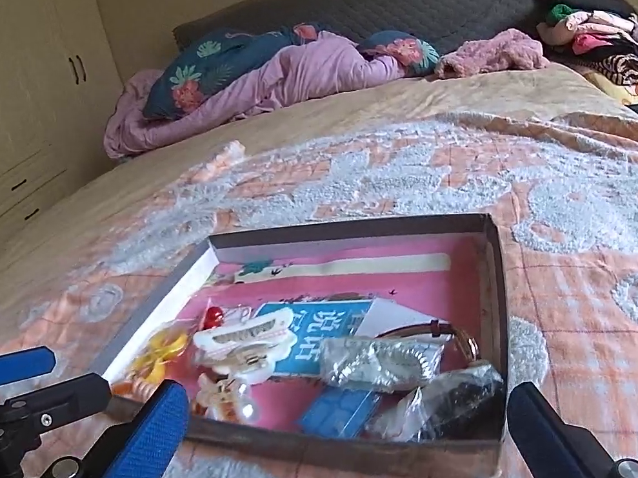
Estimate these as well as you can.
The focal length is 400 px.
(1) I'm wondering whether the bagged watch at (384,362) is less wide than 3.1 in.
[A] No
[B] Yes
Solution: [B]
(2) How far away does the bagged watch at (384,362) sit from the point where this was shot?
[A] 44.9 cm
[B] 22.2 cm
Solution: [B]
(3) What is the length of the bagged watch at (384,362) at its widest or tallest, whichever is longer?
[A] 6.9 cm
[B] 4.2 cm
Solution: [A]
